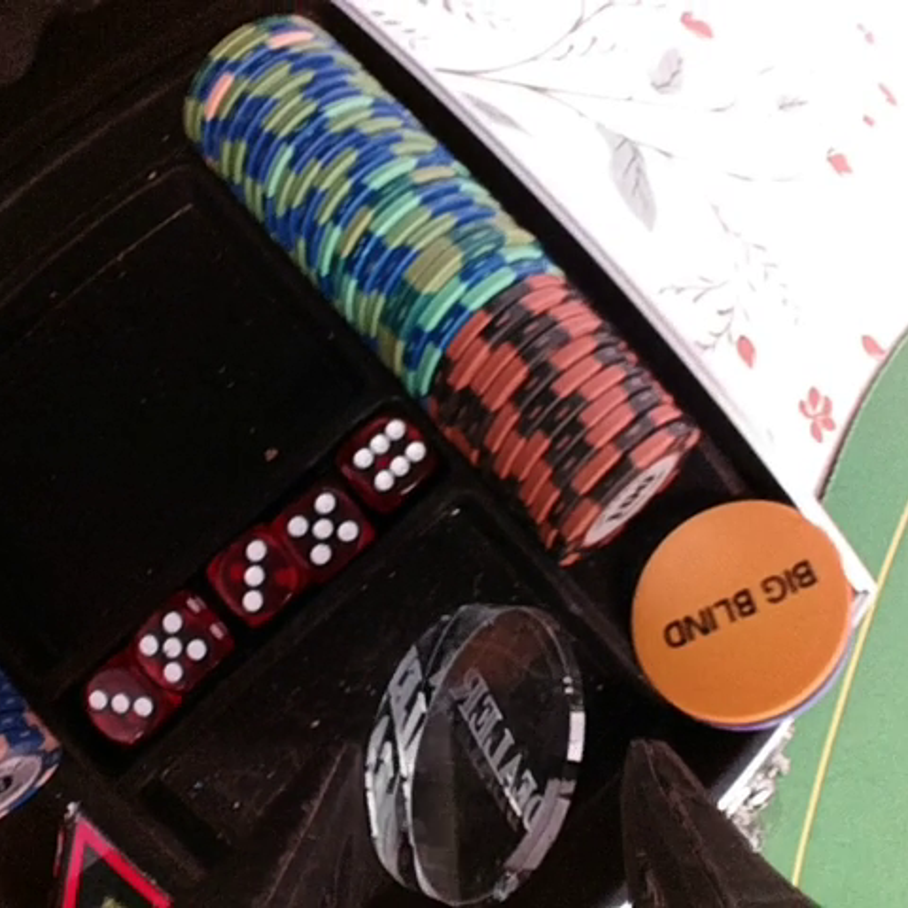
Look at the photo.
**Would you disagree or agree that, from the camera's view, the orange round disc is not on the gripper's left?**
Agree

**Is it true that the orange round disc is anywhere but the left half of the image?**
Yes

